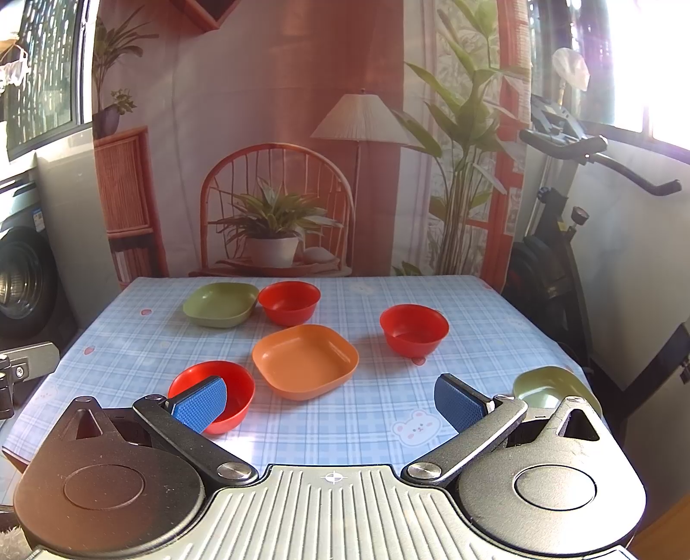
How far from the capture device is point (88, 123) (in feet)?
2.986

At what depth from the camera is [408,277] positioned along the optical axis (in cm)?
77.8

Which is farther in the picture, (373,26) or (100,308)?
(100,308)

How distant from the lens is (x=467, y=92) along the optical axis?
0.647 metres

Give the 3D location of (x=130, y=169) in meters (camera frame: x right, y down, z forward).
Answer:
(-0.546, -0.359, 0.696)

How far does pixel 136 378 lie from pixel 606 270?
4.386 feet

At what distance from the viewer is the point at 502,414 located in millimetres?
77

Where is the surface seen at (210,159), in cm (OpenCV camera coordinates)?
(-30.6, -35.9, 71.7)

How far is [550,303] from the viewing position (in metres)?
0.799

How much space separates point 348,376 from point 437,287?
0.394 meters

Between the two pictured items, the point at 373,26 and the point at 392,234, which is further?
the point at 392,234

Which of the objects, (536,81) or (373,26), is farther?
(536,81)

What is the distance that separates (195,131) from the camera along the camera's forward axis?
67.5 cm

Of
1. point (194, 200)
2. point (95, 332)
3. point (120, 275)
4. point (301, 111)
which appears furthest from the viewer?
point (120, 275)

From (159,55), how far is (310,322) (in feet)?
2.560

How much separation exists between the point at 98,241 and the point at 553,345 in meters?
1.663

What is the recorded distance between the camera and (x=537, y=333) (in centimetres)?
58.8

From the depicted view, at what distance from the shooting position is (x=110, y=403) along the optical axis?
395 millimetres

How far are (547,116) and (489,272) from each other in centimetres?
53.4

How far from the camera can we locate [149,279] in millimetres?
776

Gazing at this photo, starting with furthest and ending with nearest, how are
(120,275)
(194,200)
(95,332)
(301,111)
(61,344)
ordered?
(61,344), (120,275), (194,200), (301,111), (95,332)

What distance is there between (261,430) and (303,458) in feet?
0.230

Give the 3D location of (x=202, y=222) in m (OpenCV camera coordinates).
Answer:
(-0.350, -0.214, 0.802)
